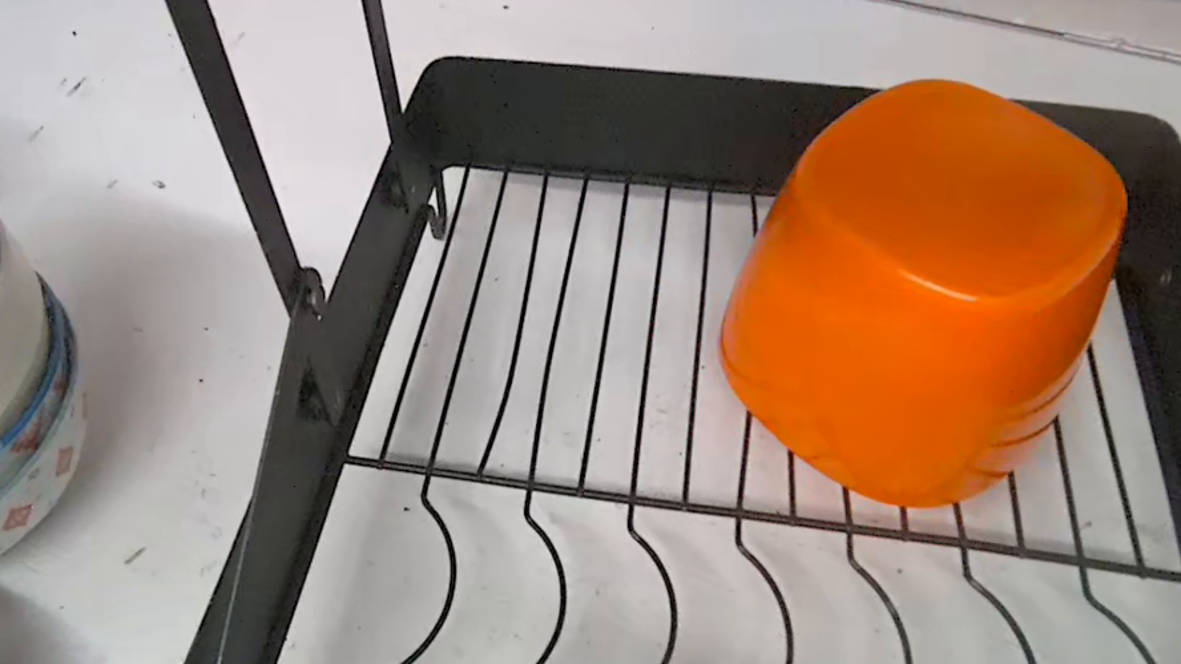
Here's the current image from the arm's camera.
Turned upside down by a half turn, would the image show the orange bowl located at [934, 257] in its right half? no
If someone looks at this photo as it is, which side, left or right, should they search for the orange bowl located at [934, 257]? right
